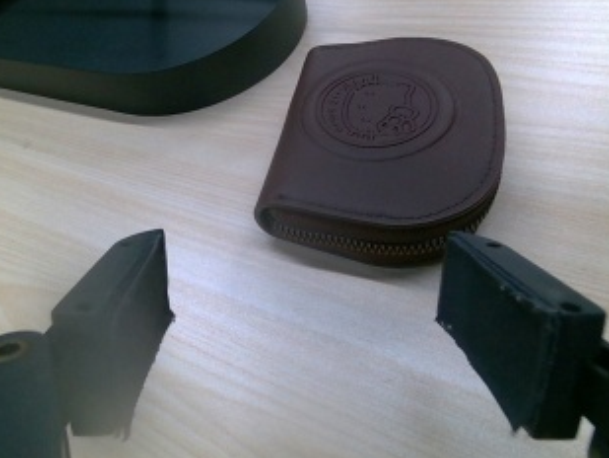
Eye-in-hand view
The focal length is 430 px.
### The black oval metal tray at x=133, y=87 — depth, in cm? Leave out the unit.
22.0

### Pixel x=85, y=188 — depth, in cm? Leave out the unit.
21.2

### Pixel x=353, y=269 — depth, in cm? Leave out the unit.
16.8

### Pixel x=312, y=210 — depth, in cm? Leave out the unit.
15.4

### Pixel x=479, y=257 — depth, in cm? Leave out the unit.
8.7

